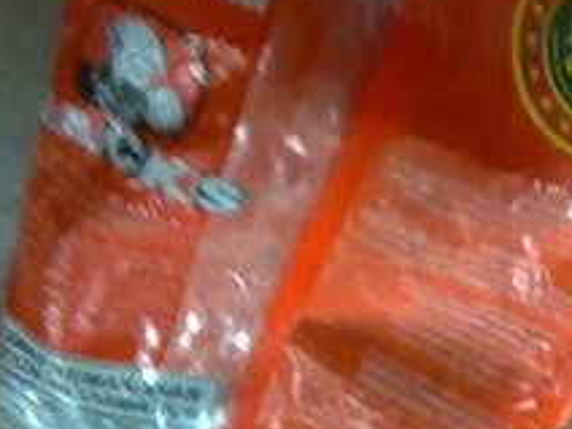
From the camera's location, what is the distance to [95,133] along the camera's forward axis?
0.12m

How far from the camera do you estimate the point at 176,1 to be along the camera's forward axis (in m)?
0.11

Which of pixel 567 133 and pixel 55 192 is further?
pixel 55 192

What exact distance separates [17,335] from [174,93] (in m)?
0.05

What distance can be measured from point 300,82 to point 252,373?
1.87 inches

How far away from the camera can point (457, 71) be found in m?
0.11

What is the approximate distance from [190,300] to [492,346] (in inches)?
1.74

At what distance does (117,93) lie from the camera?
0.395 feet

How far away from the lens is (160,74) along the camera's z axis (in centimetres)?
11.7

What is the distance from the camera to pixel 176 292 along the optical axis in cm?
13.4

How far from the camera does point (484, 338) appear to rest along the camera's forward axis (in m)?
0.12

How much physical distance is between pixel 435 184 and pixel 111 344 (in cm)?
5.6

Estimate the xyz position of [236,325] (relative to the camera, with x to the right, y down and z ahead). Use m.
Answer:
(-0.006, 0.016, 0.134)

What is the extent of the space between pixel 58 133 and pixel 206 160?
2.2 cm

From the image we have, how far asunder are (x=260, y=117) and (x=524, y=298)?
0.142ft

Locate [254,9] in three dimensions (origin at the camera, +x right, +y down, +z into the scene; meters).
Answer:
(-0.003, -0.025, 0.112)

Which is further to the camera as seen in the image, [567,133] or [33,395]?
[33,395]

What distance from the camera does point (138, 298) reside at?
0.14 meters

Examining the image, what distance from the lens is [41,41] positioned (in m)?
0.15

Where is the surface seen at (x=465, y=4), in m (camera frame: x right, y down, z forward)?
(0.022, -0.026, 0.107)
